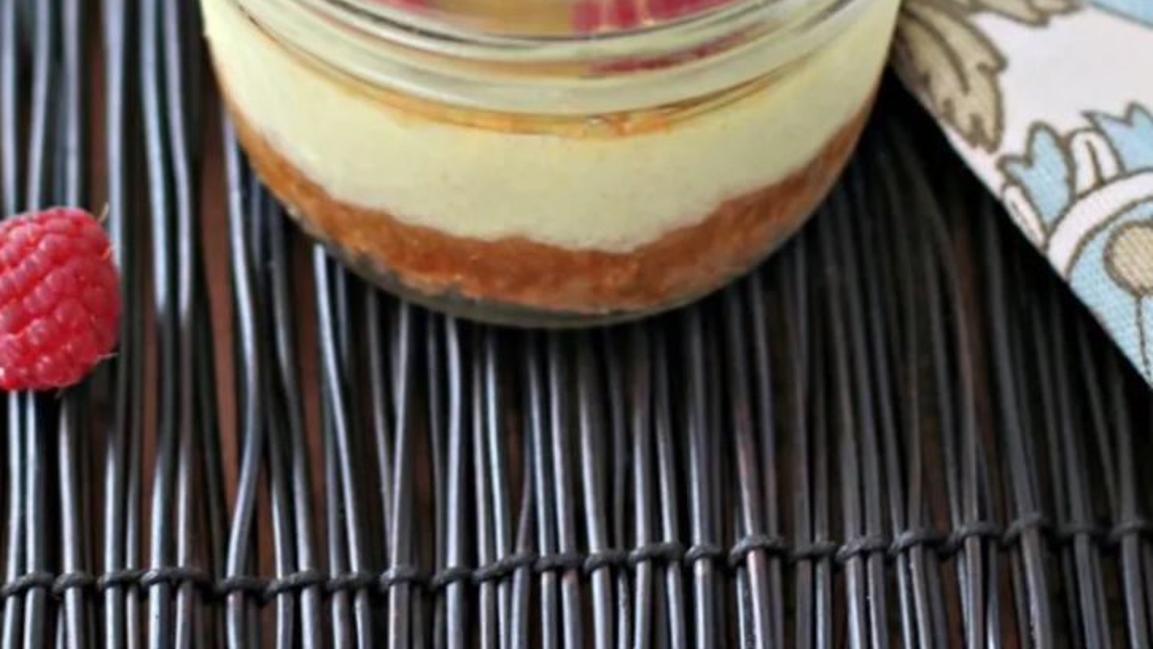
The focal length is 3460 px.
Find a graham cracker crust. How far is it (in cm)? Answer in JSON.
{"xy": [543, 261], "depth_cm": 31.2}
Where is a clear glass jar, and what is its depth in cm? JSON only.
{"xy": [543, 64], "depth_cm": 28.9}
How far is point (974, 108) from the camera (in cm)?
32.7
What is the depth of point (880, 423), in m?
0.321
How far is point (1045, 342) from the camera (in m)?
0.326
